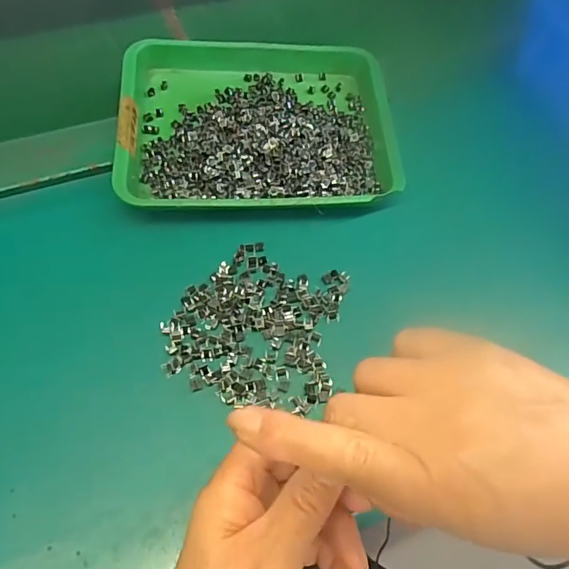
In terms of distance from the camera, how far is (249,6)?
49.2 centimetres

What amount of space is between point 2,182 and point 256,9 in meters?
0.31

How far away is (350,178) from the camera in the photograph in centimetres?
37.4

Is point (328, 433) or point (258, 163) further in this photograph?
point (258, 163)

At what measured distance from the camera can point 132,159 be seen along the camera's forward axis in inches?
13.85

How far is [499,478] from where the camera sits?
6.26 inches

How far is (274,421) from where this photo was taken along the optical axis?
0.17 m

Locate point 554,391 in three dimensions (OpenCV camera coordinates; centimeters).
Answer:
(10.2, 4.1, 17.8)

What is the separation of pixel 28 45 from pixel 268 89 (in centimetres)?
25.0

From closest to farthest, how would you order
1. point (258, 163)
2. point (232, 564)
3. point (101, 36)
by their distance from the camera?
point (232, 564) < point (258, 163) < point (101, 36)

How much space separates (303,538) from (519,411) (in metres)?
0.10

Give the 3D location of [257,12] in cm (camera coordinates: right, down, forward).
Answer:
(-2.8, -28.0, 48.5)

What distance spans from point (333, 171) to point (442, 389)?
23.4cm

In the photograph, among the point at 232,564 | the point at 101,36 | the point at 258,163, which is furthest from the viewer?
the point at 101,36

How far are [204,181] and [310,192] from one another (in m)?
0.08

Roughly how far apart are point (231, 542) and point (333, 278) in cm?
18.7

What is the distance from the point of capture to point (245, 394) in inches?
11.28

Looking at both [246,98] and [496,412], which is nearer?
[496,412]

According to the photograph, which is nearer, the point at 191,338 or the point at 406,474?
the point at 406,474

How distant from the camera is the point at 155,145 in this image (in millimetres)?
373

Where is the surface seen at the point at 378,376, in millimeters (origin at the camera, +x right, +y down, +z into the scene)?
(38, 38, 193)

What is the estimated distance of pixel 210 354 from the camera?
299 mm

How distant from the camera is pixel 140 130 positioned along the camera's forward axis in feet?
1.24
